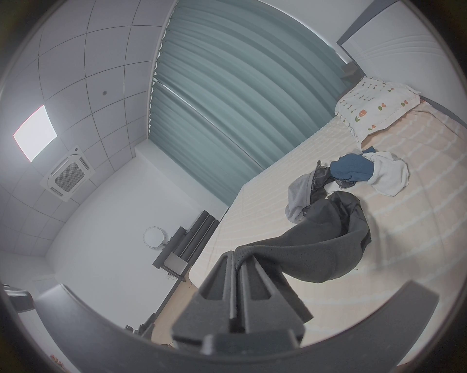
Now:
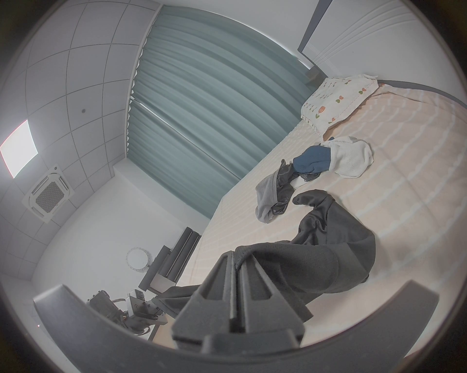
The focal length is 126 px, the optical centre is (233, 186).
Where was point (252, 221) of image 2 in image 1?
[278, 218]
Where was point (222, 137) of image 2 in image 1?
[248, 124]
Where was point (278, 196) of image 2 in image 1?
[311, 198]
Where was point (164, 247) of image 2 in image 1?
[181, 228]
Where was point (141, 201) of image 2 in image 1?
[161, 182]
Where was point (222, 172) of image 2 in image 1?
[245, 160]
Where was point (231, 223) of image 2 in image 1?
[255, 215]
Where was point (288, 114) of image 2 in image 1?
[319, 105]
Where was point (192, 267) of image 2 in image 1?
[210, 253]
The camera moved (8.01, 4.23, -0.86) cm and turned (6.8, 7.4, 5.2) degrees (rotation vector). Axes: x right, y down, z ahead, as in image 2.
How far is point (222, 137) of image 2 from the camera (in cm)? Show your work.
In image 1: (248, 124)
Lens distortion: too large to triangulate
Depth: about 168.1 cm
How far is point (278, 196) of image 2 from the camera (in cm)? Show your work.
In image 1: (311, 198)
Lens distortion: too large to triangulate
Depth: about 52.6 cm
